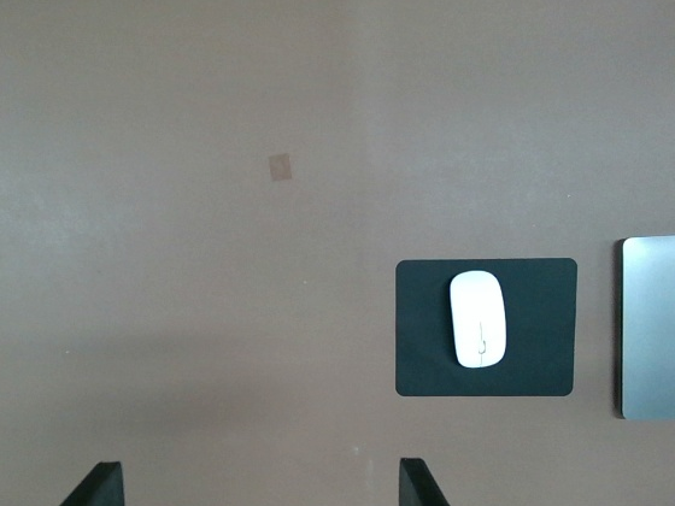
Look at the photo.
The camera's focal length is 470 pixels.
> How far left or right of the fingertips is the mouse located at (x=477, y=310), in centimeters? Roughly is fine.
Right 22cm
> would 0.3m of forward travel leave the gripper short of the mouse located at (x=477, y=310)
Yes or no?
Yes
